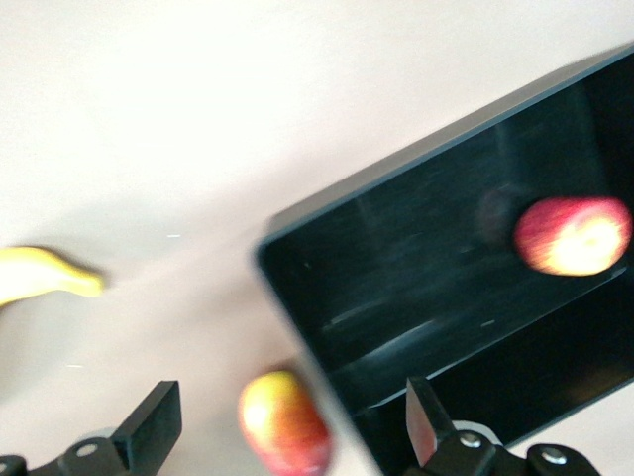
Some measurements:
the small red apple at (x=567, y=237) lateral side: Right.
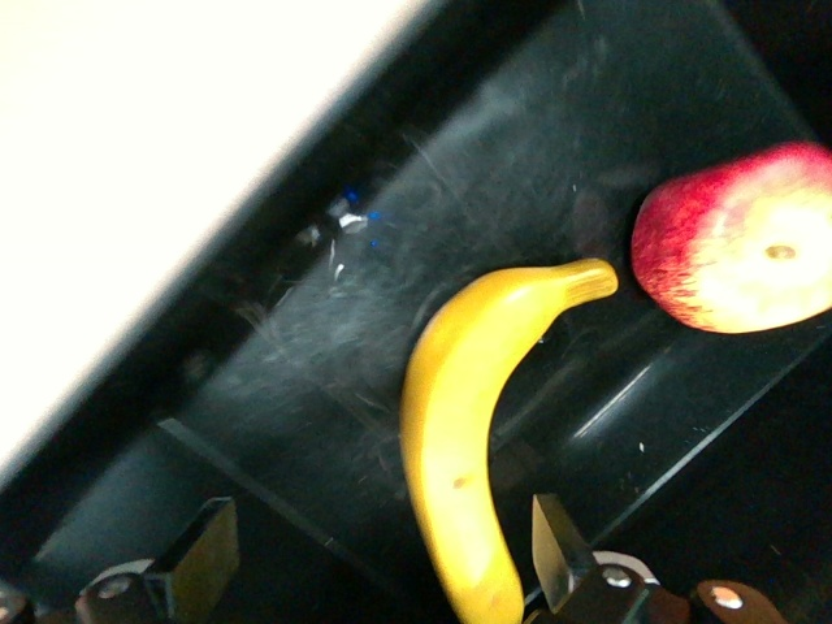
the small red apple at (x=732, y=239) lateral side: Right.
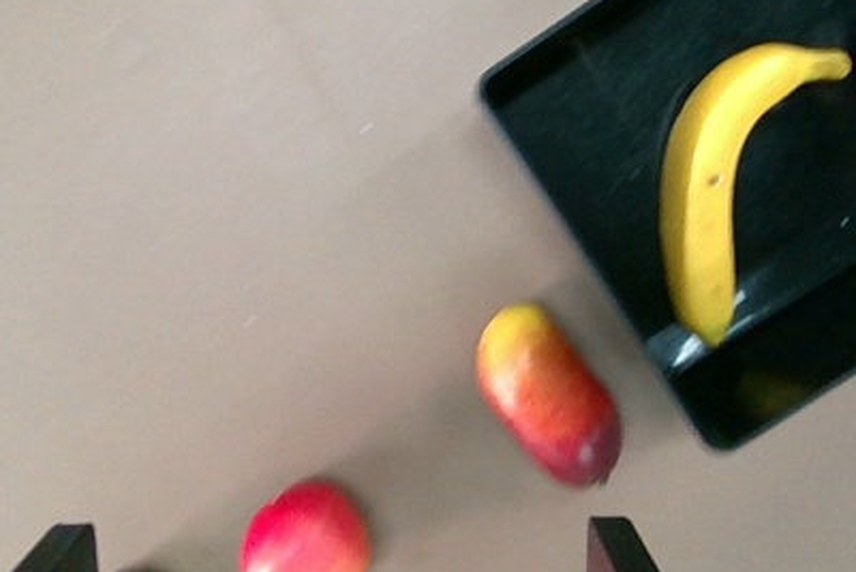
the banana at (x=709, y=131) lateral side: Right.
